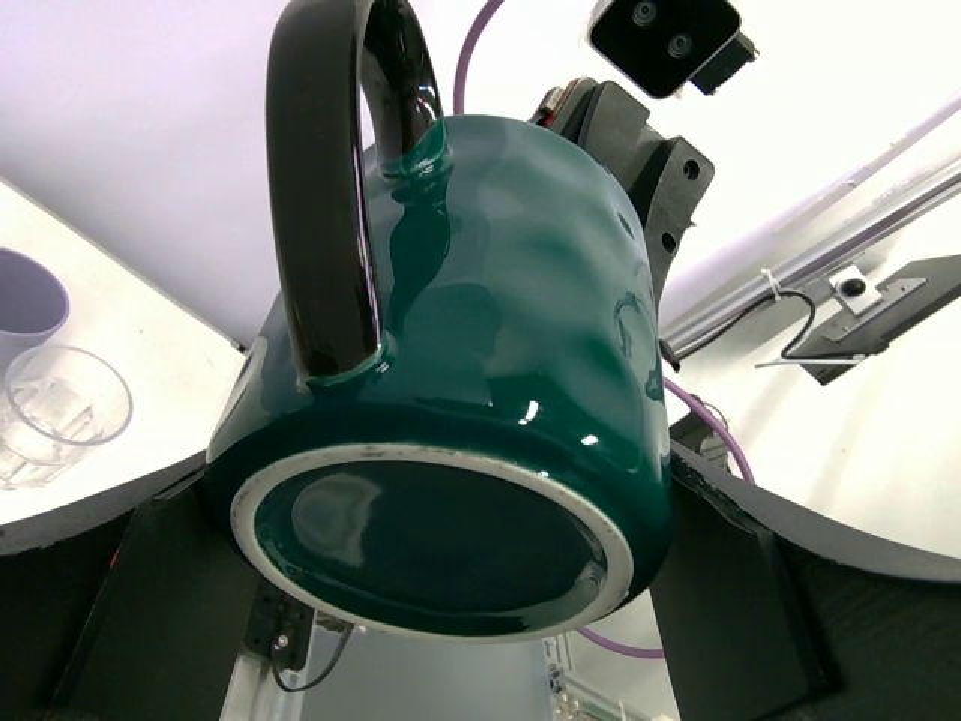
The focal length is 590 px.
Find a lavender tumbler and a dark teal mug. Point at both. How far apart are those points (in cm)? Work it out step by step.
Lavender tumbler: pixel (35, 304), depth: about 43.2 cm
Dark teal mug: pixel (439, 451), depth: about 7.9 cm
Difference in the image plane: about 32.9 cm
Depth difference = 43.2 - 7.9 = 35.3 cm
Distance = sqrt(difference in the image plane^2 + depth difference^2) = sqrt(32.9^2 + 35.3^2) = 48.3 cm
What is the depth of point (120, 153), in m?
0.610
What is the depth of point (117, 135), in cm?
59.9
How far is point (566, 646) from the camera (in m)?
0.924
